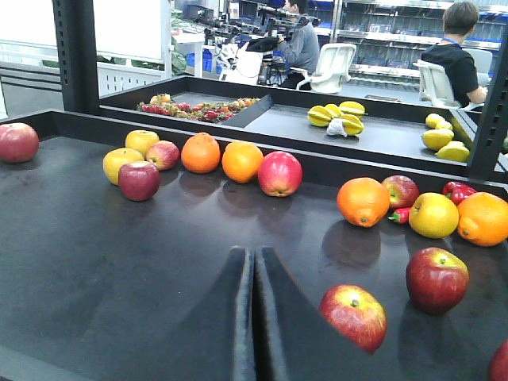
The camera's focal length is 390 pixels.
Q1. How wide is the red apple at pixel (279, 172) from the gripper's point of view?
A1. around 9.4 cm

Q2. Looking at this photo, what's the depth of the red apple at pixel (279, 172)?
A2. around 81.1 cm

